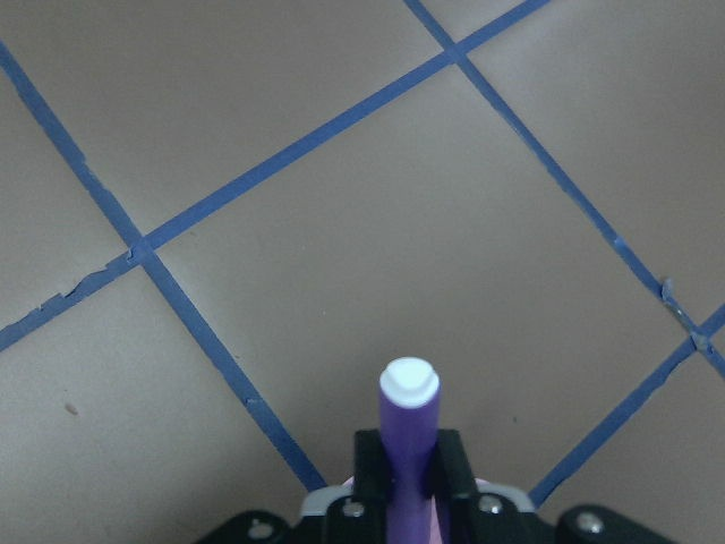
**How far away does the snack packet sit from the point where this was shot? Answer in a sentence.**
No snack packet in view, so I can't say.

**Locate a purple pen and estimate the distance from the camera (inches).**
(407, 443), 5.5 inches

**Please tell me the depth of the spot at pixel (505, 328) as seen from the camera. Answer in a sentence.**
That's 12.4 inches.

